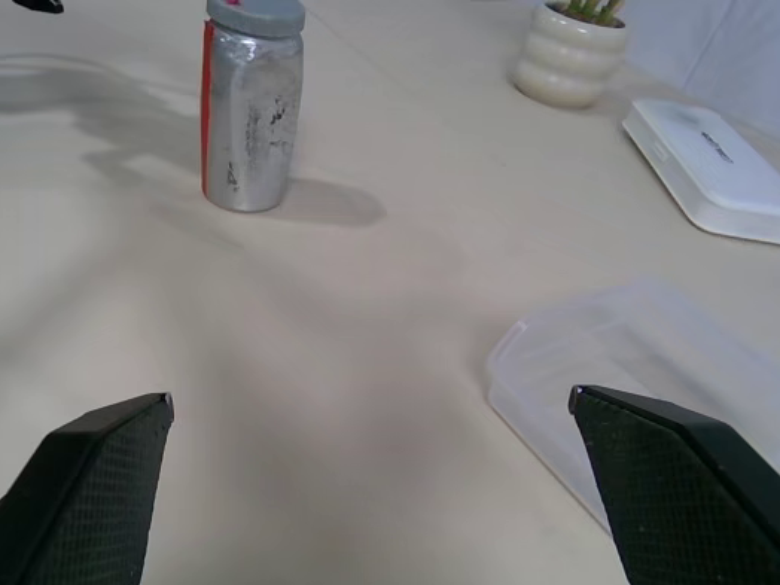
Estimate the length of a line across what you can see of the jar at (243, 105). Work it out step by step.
Real span ≈ 5.5 cm
Opposite edges: (199, 104), (299, 107)
Apparent span = √((299 − 199)² + (107 − 104)²) = 100 px
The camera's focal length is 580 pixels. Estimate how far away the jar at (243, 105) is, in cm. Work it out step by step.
Distance = focal length × real span ÷ apparent span = 580 × 5.5 ÷ 100 = 31.9 cm
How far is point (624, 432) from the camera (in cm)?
8.6
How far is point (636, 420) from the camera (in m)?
0.083
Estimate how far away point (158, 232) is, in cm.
33.0
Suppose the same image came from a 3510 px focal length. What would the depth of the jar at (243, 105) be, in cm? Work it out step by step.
Distance = focal length × real span ÷ apparent span = 3510 × 5.5 ÷ 100 = 193.1 cm
